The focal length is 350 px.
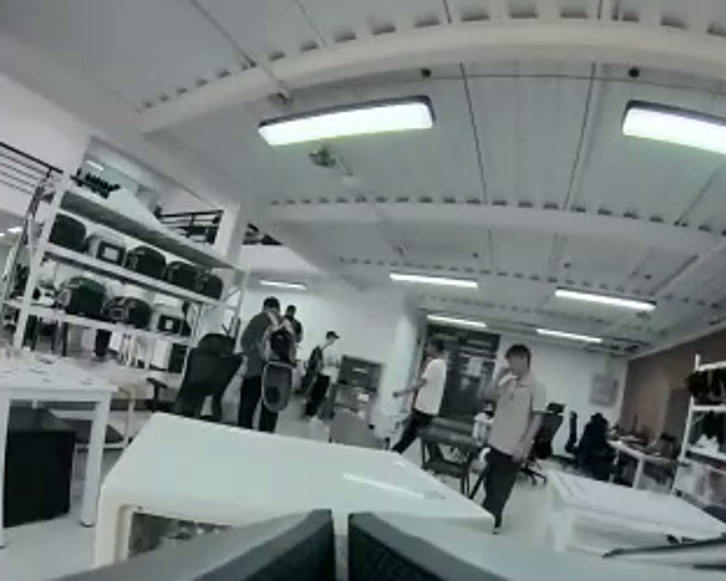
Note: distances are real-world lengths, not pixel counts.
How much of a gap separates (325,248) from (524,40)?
12.866 ft

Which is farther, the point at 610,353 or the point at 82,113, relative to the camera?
the point at 610,353

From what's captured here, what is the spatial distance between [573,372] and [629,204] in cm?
309.1

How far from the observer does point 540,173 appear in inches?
105.40

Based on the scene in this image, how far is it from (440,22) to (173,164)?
265.4 centimetres

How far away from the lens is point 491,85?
77.77 inches

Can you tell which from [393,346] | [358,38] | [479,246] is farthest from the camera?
[393,346]

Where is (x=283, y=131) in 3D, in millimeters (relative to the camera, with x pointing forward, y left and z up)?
(2222, 505, 1055)

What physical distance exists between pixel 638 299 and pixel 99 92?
18.864ft

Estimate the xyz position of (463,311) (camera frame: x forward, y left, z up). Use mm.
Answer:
(5096, -1477, -290)

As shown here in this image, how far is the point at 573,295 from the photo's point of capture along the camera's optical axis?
3954 millimetres

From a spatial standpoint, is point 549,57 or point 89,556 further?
point 549,57

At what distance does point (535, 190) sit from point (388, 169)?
1.297m

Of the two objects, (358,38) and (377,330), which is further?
(377,330)

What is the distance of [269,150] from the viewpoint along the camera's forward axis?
3150 millimetres

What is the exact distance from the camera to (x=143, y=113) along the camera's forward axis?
2669 millimetres

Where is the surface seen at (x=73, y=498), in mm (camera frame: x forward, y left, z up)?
(1383, 1628, -1122)

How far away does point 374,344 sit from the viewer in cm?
501.6

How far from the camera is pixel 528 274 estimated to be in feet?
15.317

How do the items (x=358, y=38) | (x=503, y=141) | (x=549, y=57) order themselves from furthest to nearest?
(x=503, y=141) > (x=358, y=38) > (x=549, y=57)

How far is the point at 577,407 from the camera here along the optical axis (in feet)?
15.460

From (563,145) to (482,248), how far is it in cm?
201.8

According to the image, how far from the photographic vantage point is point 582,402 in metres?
4.707
